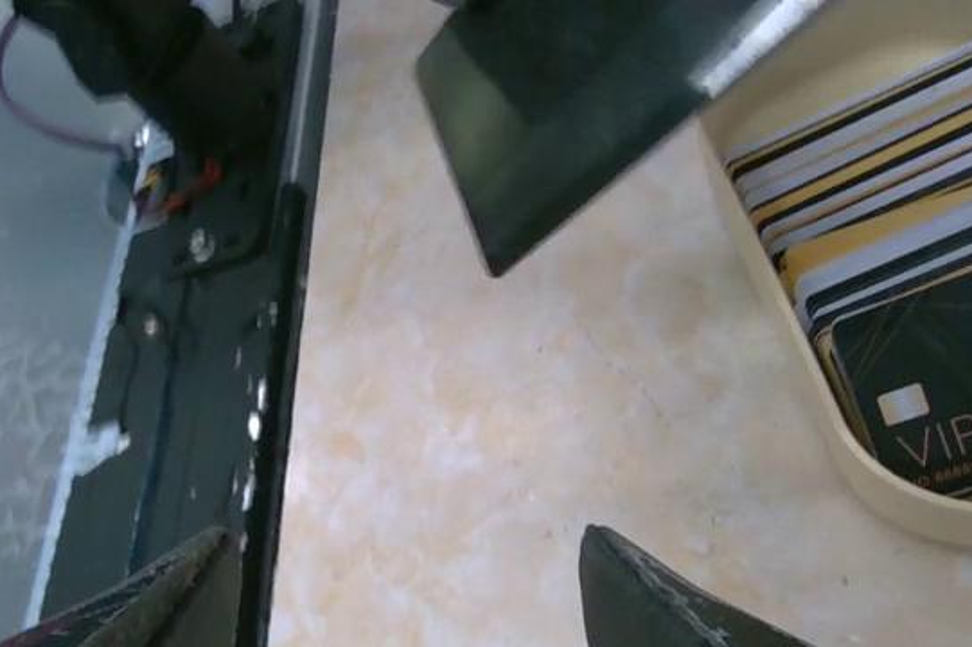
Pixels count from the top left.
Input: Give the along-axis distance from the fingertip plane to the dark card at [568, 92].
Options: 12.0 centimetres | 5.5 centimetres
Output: 5.5 centimetres
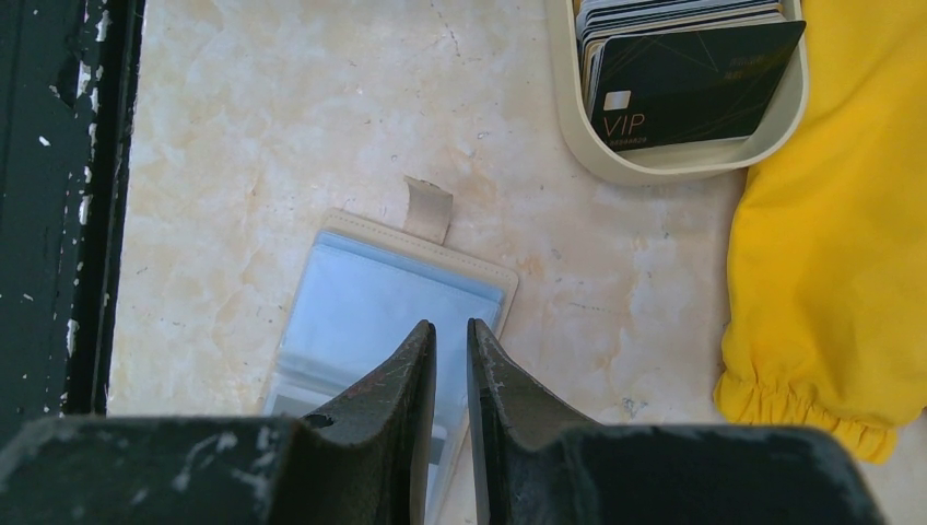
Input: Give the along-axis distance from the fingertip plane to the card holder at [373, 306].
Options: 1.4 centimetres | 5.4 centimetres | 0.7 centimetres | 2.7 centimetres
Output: 5.4 centimetres
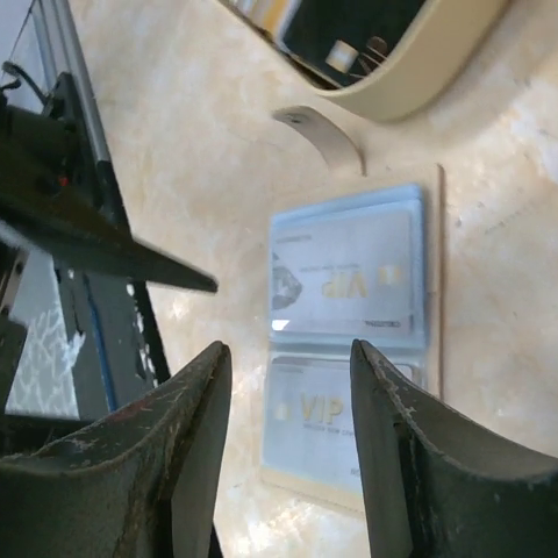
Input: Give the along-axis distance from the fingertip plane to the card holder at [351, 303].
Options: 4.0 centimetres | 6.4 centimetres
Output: 6.4 centimetres
